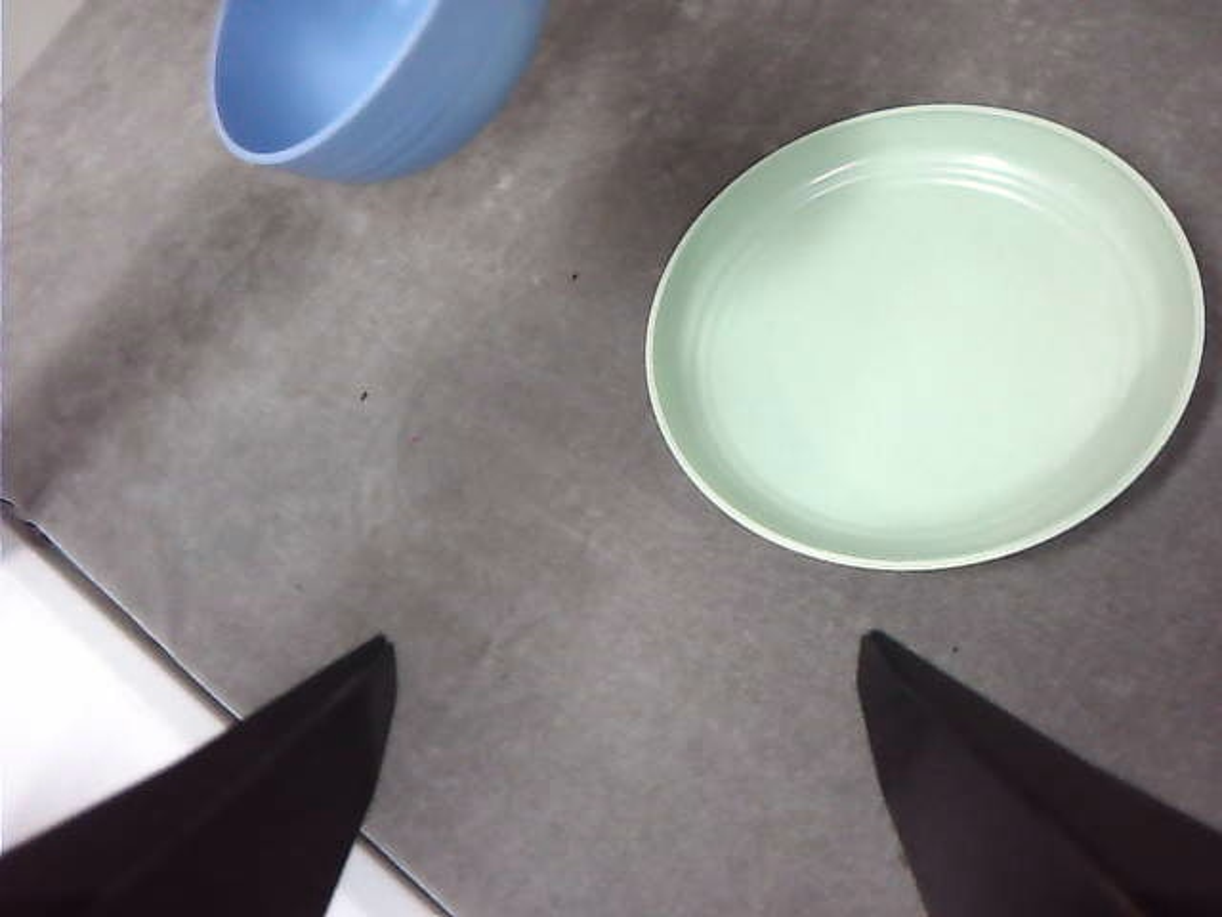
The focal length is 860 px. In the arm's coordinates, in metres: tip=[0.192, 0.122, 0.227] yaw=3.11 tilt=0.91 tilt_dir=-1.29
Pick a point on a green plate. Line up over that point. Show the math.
Green plate: at (925, 335)
Spot straight below the gripper: (842, 808)
Gap right in the image ≈ 0.053 m
Gap up in the image ≈ 0.173 m
Image right, in the arm's axes = (cos(yaw), sin(yaw)) = (cos(3.11), sin(3.11)) = (-1.000, 0.032)
Image up, in the arm's axes = (-sin(yaw), cos(yaw)) = (-0.032, -1.000)
Move = gap right × image right + gap up × image up = 0.053 × (-1.000, 0.032) + 0.173 × (-0.032, -1.000) = (-0.059, -0.171) m
Goal = tip + move = (0.192, 0.122) + (-0.059, -0.171) = (0.133, -0.049) m
Distance to move = √((-0.059)² + (-0.171)²) = 0.181 m
Already lined up (within 0.02 m)? 0.181 ≥ 0.02, so no
